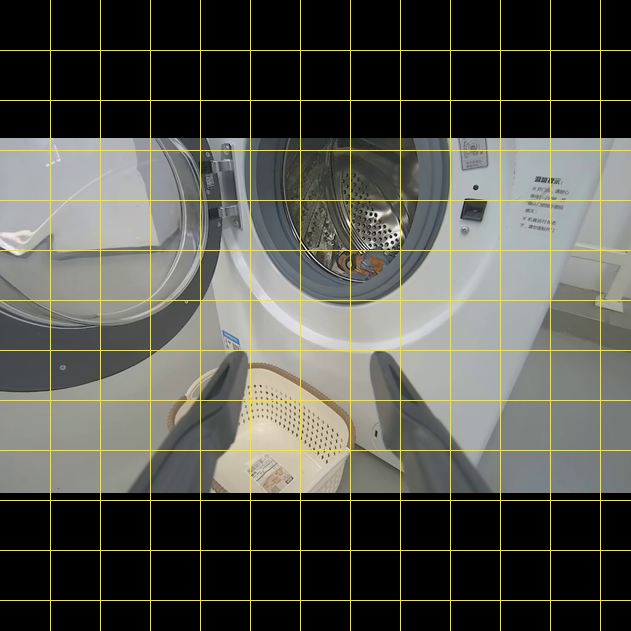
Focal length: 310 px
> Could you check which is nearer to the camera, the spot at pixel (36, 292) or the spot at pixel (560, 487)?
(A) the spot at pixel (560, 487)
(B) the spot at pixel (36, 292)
(B) the spot at pixel (36, 292)
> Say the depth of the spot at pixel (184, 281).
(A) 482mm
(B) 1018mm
(A) 482mm
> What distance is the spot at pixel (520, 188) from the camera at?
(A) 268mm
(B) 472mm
(A) 268mm
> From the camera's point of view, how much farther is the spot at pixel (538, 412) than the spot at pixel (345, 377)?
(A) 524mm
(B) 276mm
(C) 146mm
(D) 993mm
(C) 146mm
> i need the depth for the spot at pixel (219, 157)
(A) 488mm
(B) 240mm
(A) 488mm
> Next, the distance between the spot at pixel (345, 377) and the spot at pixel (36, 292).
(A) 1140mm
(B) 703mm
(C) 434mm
(C) 434mm
